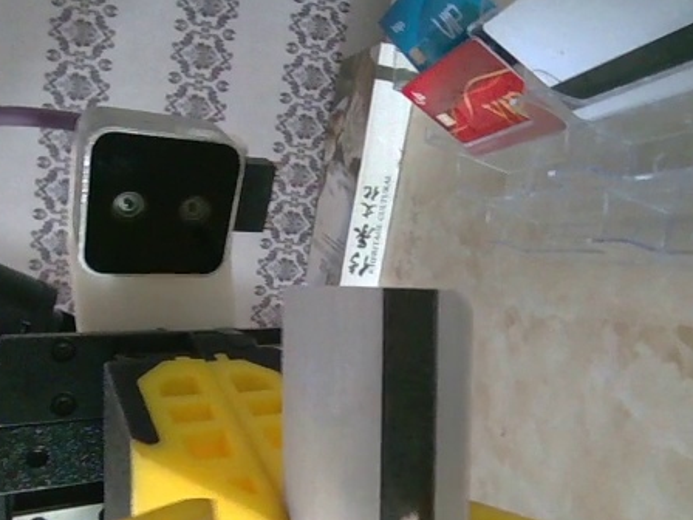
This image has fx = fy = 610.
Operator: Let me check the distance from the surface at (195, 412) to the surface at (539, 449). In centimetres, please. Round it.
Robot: About 23 centimeters.
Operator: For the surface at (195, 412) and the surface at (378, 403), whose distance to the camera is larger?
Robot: The surface at (195, 412).
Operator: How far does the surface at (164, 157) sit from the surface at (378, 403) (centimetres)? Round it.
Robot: About 11 centimeters.
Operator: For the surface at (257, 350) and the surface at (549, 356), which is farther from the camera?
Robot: The surface at (549, 356).
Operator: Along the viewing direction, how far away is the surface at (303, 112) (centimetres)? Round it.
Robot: About 76 centimeters.
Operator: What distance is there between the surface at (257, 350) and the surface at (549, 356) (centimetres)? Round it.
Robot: About 20 centimeters.
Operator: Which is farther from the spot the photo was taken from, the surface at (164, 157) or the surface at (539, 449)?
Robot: The surface at (539, 449).
